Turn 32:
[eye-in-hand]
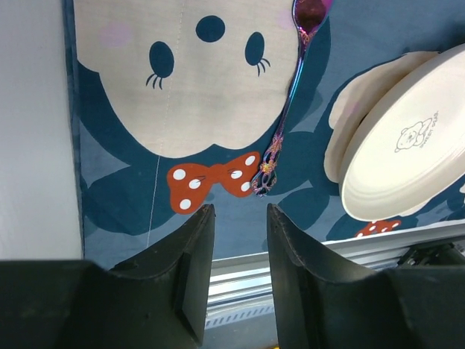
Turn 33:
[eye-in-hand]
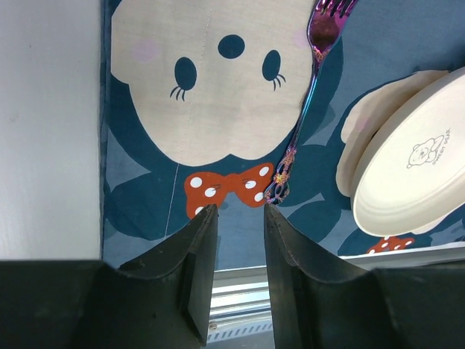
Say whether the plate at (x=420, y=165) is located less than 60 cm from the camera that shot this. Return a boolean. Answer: True
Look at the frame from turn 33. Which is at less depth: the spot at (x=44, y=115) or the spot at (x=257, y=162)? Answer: I'd say the spot at (x=44, y=115).
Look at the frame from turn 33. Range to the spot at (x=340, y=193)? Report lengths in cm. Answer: 28.7 cm.
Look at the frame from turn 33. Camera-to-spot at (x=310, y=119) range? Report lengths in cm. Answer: Its depth is about 21.8 cm.
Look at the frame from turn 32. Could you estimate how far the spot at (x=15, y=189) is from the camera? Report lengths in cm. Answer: 17.8 cm or so.
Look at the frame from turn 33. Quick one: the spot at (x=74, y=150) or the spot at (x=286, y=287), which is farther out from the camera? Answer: the spot at (x=74, y=150)
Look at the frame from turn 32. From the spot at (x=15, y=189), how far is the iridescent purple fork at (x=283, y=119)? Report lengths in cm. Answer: They're about 17.9 cm apart.
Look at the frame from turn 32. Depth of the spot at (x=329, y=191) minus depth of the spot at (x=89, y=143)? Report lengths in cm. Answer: 12.4 cm more distance.
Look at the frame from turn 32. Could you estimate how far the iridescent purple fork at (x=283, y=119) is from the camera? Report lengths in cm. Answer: Estimated at 21.1 cm.
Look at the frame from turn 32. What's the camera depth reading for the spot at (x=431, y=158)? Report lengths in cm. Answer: Roughly 32.0 cm from the viewpoint.
